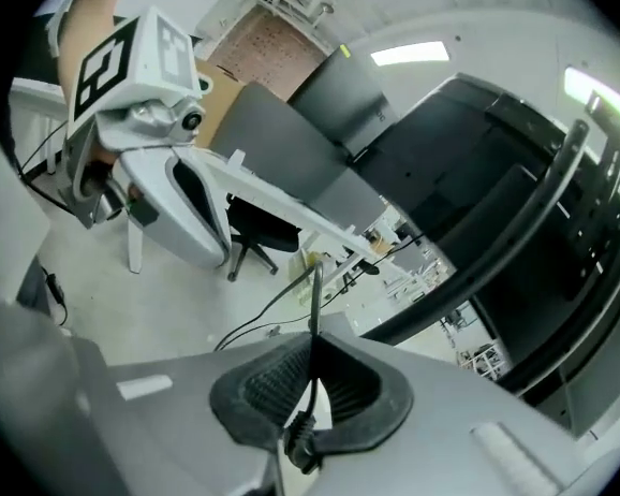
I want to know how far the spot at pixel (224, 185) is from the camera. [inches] It's roughly 21.0 inches from the lens.
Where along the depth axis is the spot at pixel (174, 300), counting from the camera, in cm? Roughly 68.8 centimeters from the viewpoint.
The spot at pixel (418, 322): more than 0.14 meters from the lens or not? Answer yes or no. yes
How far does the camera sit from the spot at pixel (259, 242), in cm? It's roughly 90.5 centimeters from the lens.
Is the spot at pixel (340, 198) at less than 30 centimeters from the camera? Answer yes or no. no
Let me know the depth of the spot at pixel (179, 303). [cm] It's roughly 70.0 centimeters from the lens.
